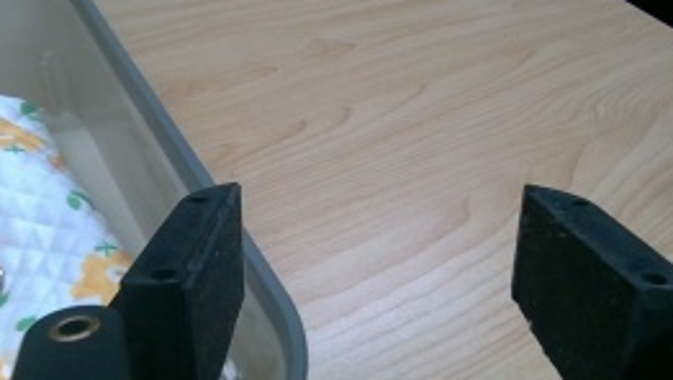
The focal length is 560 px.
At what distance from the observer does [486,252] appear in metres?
0.290

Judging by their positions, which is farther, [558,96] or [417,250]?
[558,96]

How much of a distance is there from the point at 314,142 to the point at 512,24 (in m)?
0.236

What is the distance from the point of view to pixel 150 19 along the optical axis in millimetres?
397

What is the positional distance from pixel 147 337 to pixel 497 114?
13.31 inches

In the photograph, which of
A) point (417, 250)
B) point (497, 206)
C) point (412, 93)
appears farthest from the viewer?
point (412, 93)

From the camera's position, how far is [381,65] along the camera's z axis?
0.396 meters

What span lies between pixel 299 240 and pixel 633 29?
15.21 inches

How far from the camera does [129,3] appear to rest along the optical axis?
1.335 feet

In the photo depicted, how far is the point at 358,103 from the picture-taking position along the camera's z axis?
1.187 ft

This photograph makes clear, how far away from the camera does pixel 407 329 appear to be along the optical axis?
0.253 metres

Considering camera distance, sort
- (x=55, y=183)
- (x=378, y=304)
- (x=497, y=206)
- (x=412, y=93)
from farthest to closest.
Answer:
(x=412, y=93) > (x=497, y=206) > (x=378, y=304) > (x=55, y=183)

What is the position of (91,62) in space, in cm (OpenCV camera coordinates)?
(-11.3, -5.8, 25.4)

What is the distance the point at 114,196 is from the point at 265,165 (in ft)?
0.268

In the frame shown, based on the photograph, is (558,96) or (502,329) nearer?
(502,329)

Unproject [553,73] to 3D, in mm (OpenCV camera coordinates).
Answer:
(163, -88, 421)

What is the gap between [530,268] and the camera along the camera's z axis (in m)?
0.097

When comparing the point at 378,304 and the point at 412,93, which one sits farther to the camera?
the point at 412,93

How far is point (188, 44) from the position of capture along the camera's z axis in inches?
15.05

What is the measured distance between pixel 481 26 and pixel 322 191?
0.237 metres

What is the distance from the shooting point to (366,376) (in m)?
0.235

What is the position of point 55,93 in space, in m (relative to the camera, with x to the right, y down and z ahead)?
(-0.154, -0.053, 0.301)

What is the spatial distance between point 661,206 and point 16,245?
1.123 feet
